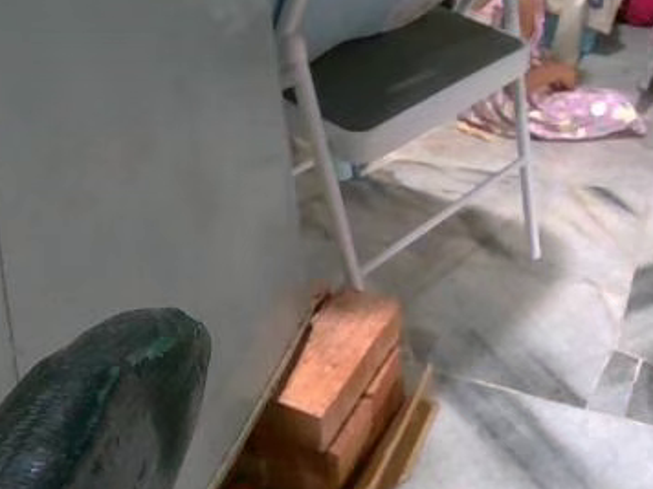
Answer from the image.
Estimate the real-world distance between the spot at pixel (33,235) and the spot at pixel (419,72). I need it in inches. 25.3 inches
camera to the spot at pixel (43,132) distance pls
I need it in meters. 0.437 meters
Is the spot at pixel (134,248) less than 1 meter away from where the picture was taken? yep
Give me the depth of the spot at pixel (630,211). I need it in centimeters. 136.9 centimeters
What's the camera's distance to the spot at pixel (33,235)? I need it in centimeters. 44.0 centimeters
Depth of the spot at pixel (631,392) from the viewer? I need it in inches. 40.2 inches
